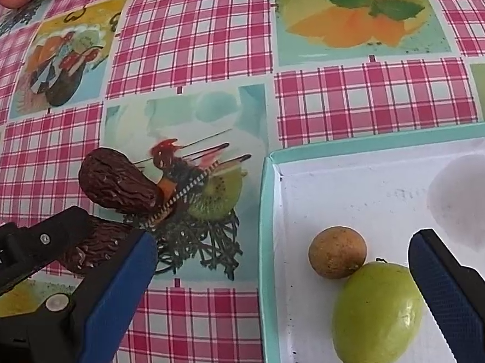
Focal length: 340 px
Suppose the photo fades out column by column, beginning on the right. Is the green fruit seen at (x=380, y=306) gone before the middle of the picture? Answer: Yes
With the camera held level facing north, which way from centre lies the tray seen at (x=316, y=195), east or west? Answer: East
